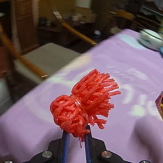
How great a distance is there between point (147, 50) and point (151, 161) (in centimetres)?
54.9

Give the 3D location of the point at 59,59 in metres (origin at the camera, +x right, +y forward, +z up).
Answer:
(-0.144, 0.837, 0.148)

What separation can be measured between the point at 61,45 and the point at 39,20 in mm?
923

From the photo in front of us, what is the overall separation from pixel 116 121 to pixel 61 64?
634 mm

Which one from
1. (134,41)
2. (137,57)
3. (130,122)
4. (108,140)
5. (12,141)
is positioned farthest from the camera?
(134,41)

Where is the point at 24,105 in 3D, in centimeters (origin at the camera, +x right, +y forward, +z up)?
(-10.3, 21.0, -4.1)

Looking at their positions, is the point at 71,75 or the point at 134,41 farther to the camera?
the point at 134,41

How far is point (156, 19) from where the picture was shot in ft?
9.835

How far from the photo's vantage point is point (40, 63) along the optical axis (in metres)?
0.779

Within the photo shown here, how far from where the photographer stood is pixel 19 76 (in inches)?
27.89

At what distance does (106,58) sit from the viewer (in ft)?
1.285

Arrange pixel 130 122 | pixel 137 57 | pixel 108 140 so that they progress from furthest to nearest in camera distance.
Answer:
1. pixel 137 57
2. pixel 130 122
3. pixel 108 140

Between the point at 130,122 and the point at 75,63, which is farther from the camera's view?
the point at 75,63

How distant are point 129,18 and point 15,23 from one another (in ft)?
5.888

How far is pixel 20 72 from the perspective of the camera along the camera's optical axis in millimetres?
690

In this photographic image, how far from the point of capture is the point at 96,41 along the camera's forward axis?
2.074 m

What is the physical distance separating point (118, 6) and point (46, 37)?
7.249 feet

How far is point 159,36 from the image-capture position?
0.575m

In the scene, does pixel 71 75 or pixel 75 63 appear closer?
pixel 71 75

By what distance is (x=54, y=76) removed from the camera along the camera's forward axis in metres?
0.283

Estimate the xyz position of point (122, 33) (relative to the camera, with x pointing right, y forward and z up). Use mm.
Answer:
(237, 669, 280)

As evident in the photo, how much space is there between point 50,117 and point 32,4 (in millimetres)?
907

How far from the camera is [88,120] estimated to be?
10.6 cm
